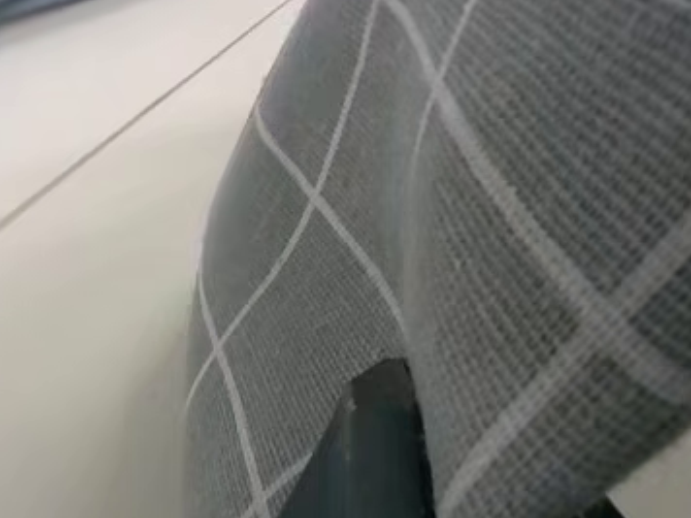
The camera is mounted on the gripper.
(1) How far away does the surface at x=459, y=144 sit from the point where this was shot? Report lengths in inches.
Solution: 2.9 inches
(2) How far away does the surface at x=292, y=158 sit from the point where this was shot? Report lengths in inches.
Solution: 5.3 inches
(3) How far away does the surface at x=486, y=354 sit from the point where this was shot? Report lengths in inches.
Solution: 2.5 inches
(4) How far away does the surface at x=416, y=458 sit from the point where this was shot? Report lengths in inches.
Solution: 2.5 inches
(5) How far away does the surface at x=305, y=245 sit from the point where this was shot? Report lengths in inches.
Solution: 4.8 inches
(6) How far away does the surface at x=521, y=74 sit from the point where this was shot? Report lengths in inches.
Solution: 2.7 inches
